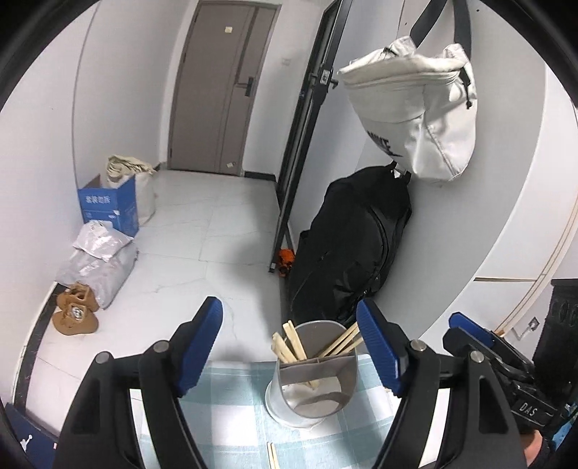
- What's the range from the camera to the blue-and-white checked cloth @ <231, 407> (inches)? Leave out the unit.
= 11.1
- Give the depth of the blue box @ <108, 205> relative to the camera. In inches, please. Leave out the unit.
= 32.8
- If you measured from the camera, would the grey divided utensil holder @ <311, 375> or point <400, 236> be closer?
= grey divided utensil holder @ <311, 375>
- Find the depth of the black bag @ <354, 245>. In inches, please. Leave out the unit.
= 16.2
- Tell me the distance from the camera to the white bag @ <415, 108>. In inches, please. Leave out the unit.
= 8.4
- Distance to point <192, 107> exceeds distance to point <176, 244> by how much (inches)? Leave out the unit.
= 22.3
